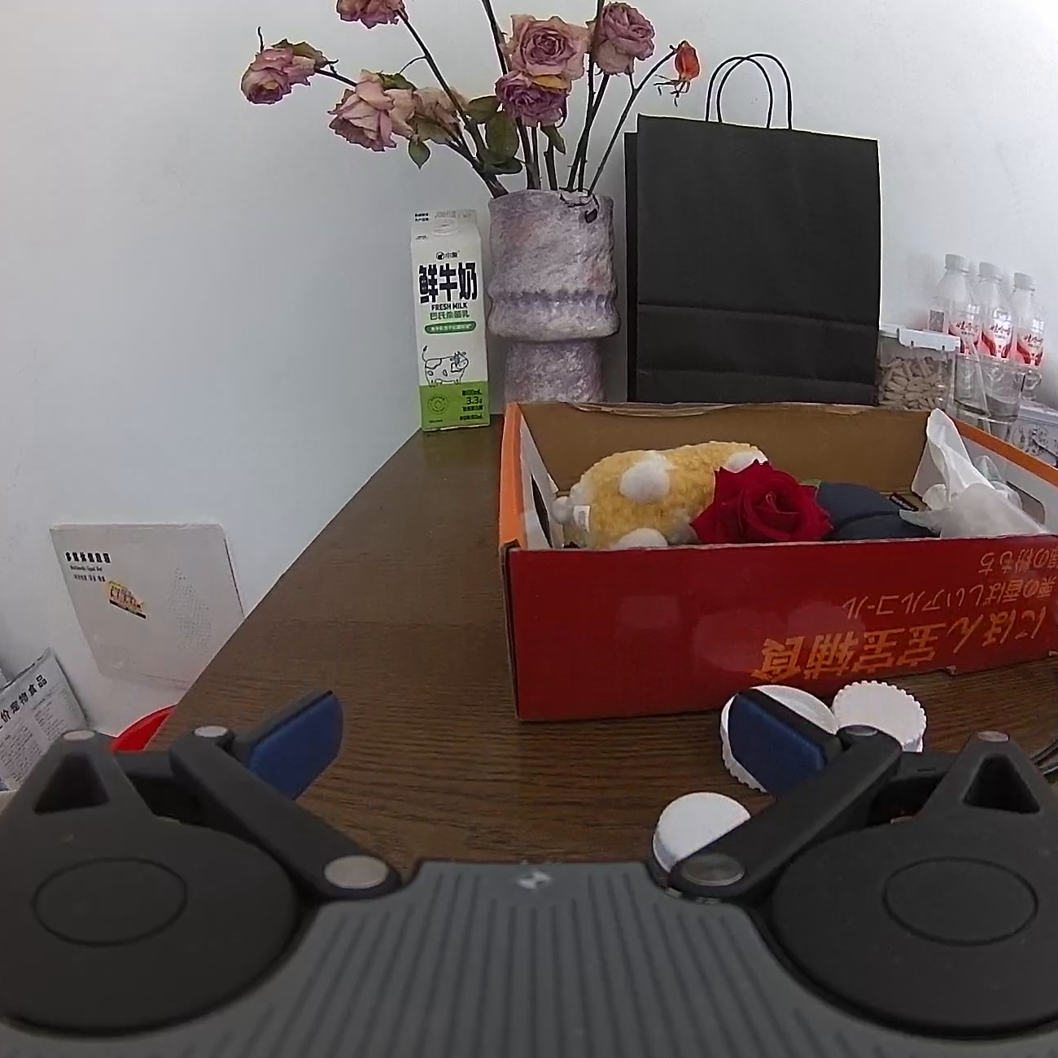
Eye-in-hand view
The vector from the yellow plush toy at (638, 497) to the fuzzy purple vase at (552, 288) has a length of 352 mm.
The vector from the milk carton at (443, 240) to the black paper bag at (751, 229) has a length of 304 mm.
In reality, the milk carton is 70 mm wide.
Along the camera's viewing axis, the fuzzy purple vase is 534 mm out.
